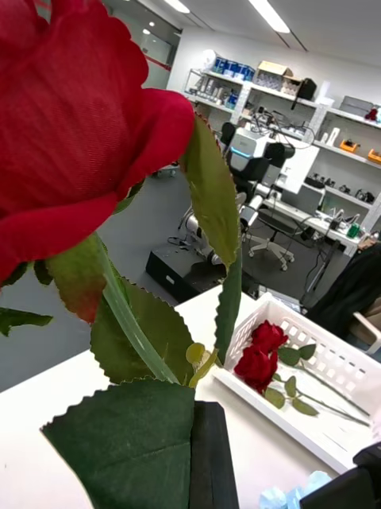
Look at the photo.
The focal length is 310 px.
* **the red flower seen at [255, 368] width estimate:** 6.9 cm
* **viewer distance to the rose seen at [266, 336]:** 67.4 cm
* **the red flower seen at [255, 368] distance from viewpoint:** 62.2 cm
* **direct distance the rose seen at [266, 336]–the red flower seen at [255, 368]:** 8.0 cm
